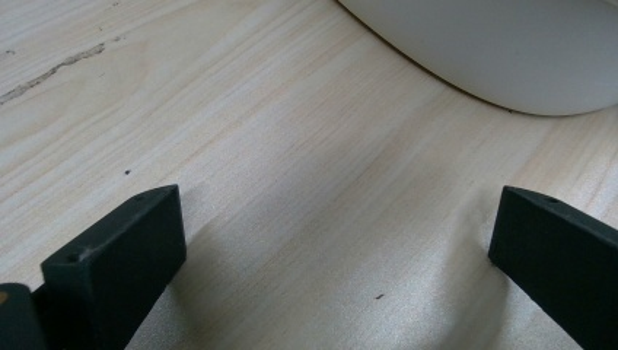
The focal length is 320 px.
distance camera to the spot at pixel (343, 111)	12.2 centimeters.
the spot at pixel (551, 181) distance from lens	10.9 centimeters.
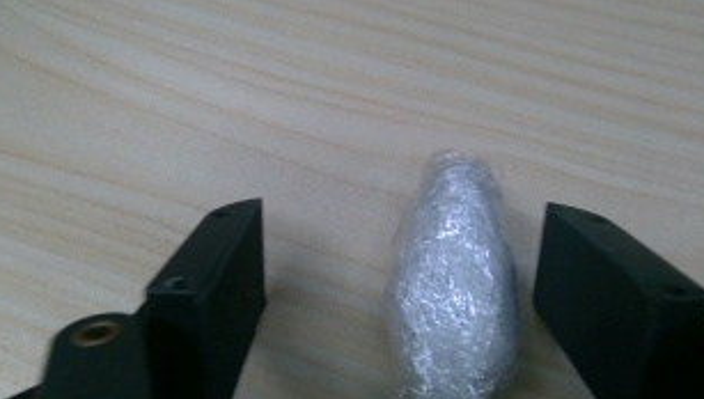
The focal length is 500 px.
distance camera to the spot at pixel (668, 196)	11.9 centimeters.
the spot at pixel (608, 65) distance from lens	13.6 centimeters.
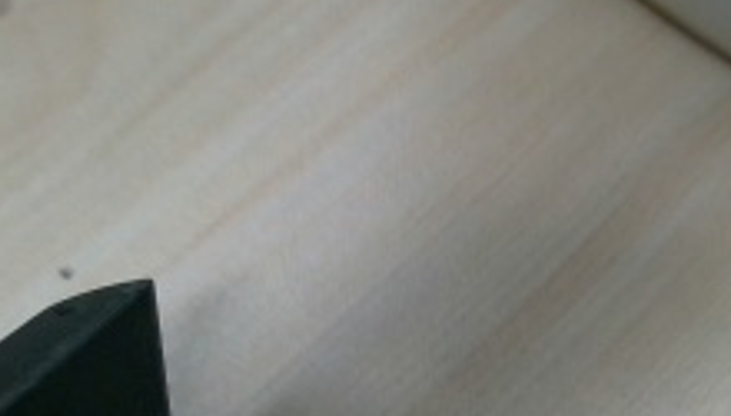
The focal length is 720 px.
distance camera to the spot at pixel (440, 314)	11.5 centimeters.
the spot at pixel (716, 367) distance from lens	10.4 centimeters.
